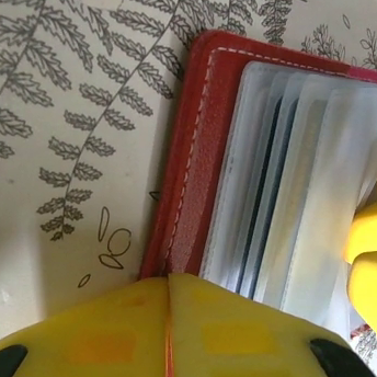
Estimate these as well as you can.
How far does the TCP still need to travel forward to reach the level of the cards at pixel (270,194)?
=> 1.8 cm.
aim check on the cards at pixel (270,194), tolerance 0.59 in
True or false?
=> False.
